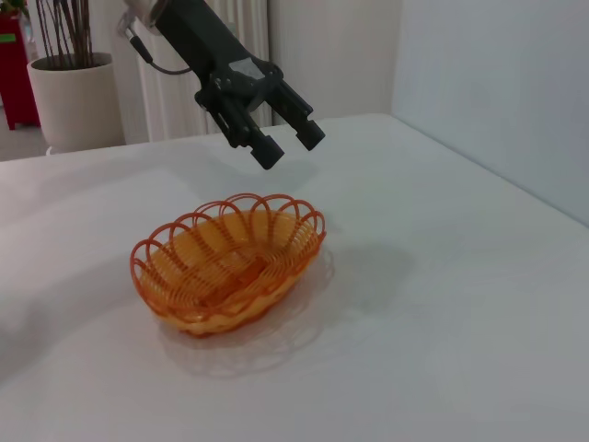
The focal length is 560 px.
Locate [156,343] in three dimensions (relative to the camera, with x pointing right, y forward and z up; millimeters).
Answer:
(-103, 401, -87)

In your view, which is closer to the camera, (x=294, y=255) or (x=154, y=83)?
(x=294, y=255)

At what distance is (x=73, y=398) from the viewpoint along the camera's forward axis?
35.5 centimetres

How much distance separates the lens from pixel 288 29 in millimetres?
1567

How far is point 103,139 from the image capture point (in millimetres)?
1886

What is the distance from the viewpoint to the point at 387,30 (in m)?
1.05

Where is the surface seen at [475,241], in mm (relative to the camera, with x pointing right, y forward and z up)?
(163, 521, -18)

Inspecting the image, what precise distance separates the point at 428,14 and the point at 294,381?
553mm

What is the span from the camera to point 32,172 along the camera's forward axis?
68.1cm

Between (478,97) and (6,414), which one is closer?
(6,414)

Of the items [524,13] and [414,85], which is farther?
[414,85]

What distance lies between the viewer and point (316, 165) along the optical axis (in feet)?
2.27

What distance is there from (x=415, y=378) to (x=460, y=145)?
1.379ft

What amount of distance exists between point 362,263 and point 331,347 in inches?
4.45

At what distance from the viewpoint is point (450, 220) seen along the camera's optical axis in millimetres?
558

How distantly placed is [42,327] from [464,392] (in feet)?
1.00

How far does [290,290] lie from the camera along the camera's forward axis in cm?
45.5
